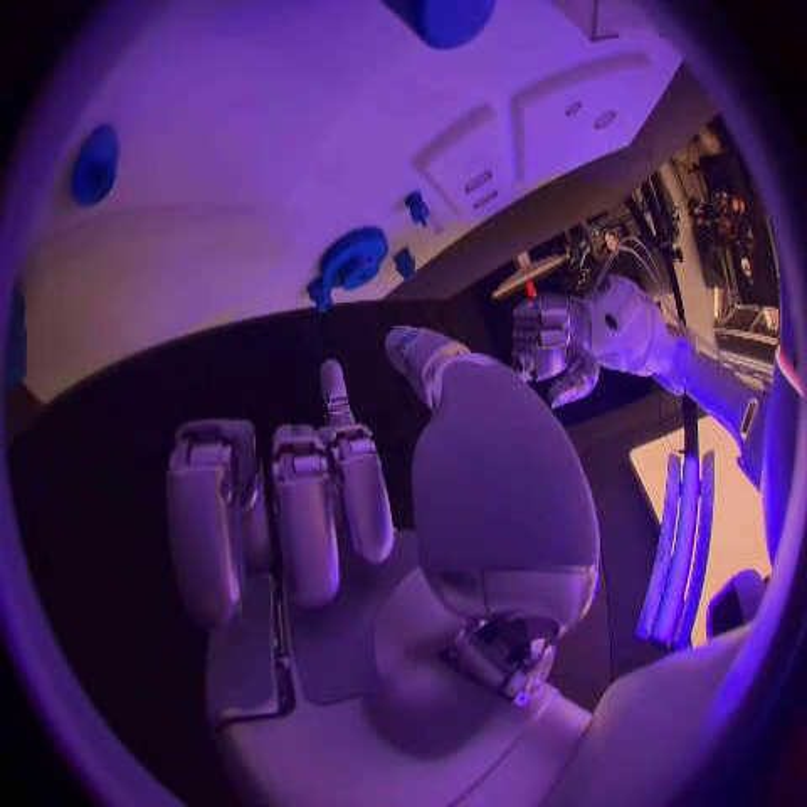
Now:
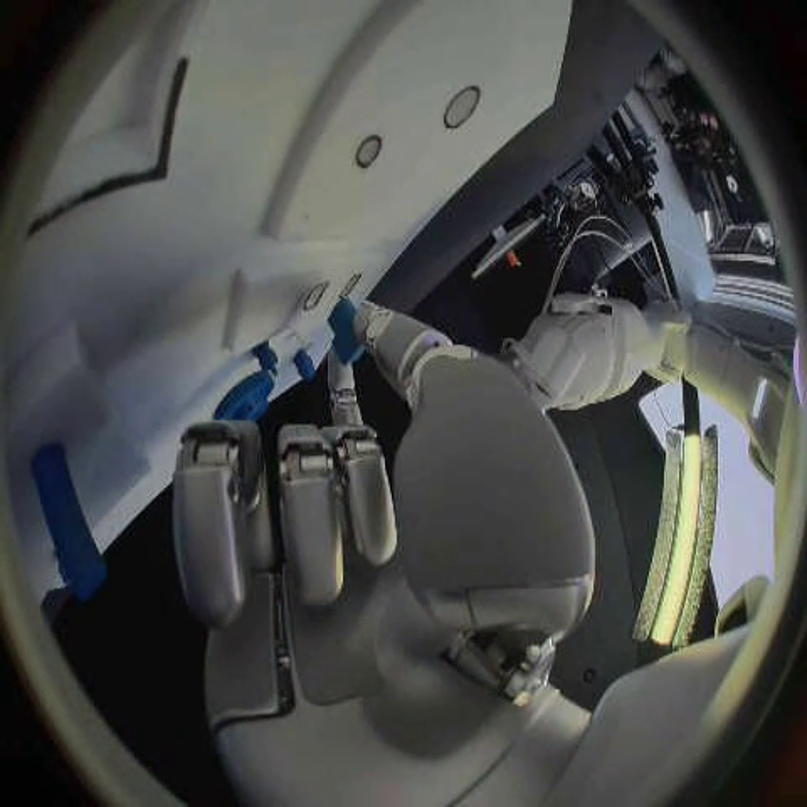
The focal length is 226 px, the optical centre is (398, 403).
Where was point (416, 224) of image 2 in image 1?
[531, 184]
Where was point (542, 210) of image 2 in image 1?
[567, 251]
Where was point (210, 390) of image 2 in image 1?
[360, 202]
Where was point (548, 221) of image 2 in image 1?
[572, 261]
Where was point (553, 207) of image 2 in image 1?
[579, 249]
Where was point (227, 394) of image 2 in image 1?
[356, 230]
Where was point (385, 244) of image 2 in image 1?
[515, 184]
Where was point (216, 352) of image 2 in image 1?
[411, 155]
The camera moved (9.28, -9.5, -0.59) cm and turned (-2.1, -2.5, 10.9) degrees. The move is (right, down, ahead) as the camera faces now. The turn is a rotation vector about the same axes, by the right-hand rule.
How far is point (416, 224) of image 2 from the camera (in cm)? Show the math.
Same point in image 1: (531, 184)
Lens distortion: too large to triangulate
Depth ≈ 16.1 cm
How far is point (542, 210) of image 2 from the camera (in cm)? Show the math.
Same point in image 1: (567, 251)
Lens distortion: too large to triangulate
Depth ≈ 102.3 cm
